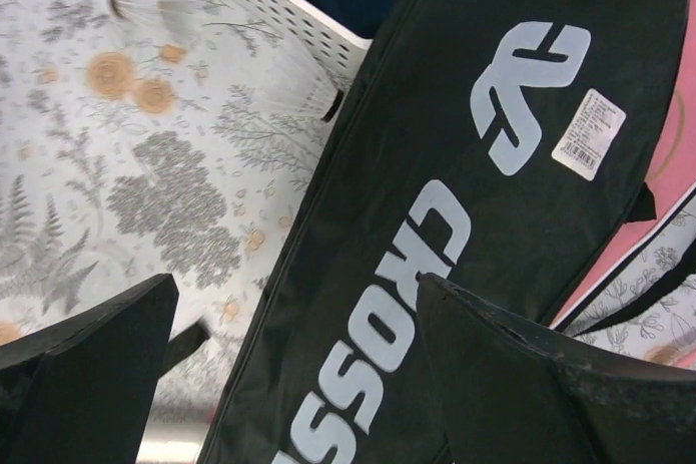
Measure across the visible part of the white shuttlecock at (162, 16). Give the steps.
Physical size ≈ 7.3 cm
Edge pixels: (110, 16), (203, 16)
Size in pixels = 203 - 110 = 93 px
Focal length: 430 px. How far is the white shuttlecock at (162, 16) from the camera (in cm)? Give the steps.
Depth = focal length · physical size / size in pixels = 430 · 7.3 / 93 = 33.8 cm
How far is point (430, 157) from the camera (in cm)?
29.6
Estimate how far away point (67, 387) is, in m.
0.08
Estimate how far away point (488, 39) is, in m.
0.28
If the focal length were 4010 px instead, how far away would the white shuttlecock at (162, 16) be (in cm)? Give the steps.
Depth = focal length · physical size / size in pixels = 4010 · 7.3 / 93 = 314.8 cm
